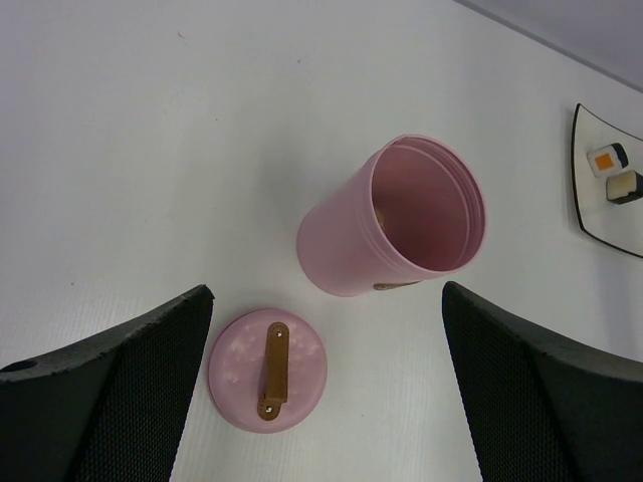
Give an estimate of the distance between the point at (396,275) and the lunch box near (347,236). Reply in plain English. Approximately 1.9 inches.
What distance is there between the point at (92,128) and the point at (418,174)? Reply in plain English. My estimate is 11.6 inches.
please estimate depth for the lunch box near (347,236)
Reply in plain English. The camera is 12.0 inches from the lunch box near (347,236).
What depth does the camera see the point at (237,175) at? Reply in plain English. It's 15.6 inches away.
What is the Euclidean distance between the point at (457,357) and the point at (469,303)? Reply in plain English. Roughly 0.9 inches in a straight line.
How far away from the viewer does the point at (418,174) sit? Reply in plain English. Approximately 13.1 inches.
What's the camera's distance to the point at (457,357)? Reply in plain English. Close to 5.1 inches.
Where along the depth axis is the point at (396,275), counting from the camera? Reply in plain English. About 11.3 inches from the camera.
